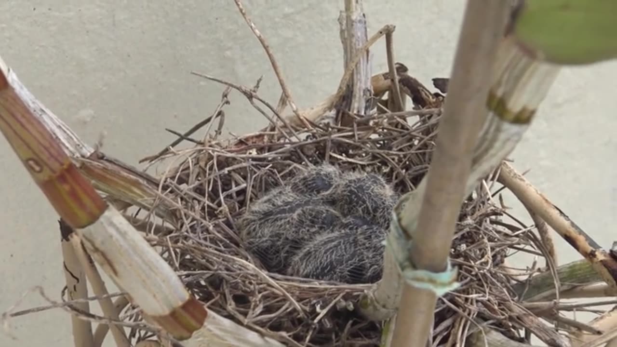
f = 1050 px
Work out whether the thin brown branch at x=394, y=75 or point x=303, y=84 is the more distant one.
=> point x=303, y=84
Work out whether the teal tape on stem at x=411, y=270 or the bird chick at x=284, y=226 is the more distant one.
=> the bird chick
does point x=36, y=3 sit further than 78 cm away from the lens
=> no
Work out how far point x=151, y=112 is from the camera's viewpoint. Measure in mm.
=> 566 mm
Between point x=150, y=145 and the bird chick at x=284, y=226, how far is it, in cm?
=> 13 cm
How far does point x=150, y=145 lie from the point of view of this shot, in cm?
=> 57 cm
